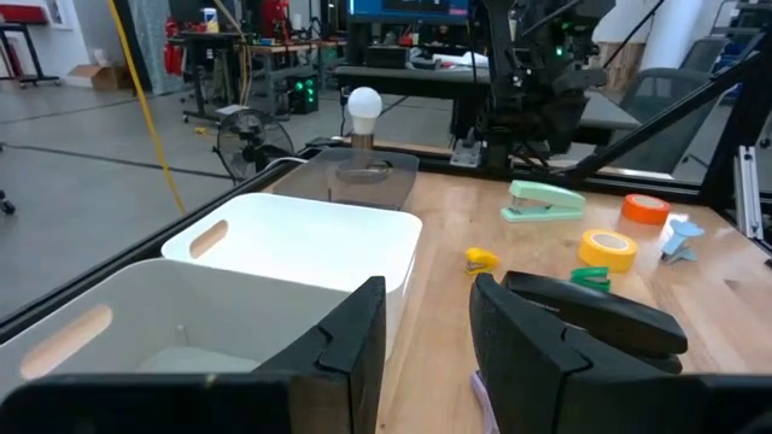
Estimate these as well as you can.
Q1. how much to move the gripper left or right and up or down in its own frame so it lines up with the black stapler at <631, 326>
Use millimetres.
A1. To line the gripper up with the black stapler at <631, 326> in its own frame, it should move 182mm to the right and 128mm down.

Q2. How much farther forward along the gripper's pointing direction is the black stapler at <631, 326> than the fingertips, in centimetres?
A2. Estimated 16.5cm.

